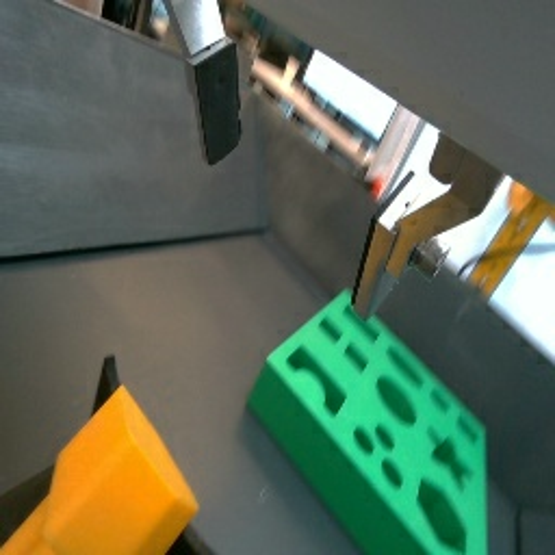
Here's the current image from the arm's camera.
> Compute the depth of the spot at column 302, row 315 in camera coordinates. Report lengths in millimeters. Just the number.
509
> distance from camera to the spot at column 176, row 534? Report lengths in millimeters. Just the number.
156
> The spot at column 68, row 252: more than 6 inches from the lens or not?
yes
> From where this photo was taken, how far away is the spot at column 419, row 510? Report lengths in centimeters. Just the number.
29.2
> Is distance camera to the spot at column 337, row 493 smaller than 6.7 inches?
no
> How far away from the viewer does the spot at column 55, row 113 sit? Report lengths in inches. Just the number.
13.9
